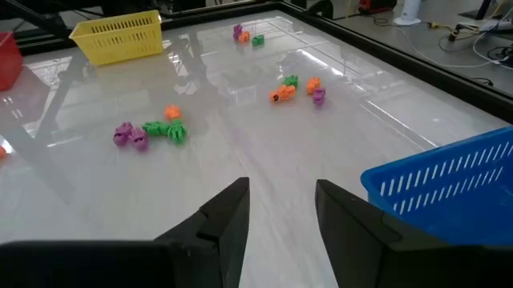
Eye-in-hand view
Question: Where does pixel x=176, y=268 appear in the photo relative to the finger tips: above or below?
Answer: Pixel x=176, y=268 appears below the finger tips in the photo.

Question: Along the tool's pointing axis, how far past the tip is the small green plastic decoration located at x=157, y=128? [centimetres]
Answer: Estimated 26.7 cm.

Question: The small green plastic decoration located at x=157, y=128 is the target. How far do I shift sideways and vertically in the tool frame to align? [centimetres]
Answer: You'd move 15.9 cm to the left and 5.5 cm down.

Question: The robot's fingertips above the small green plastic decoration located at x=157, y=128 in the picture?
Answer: No.

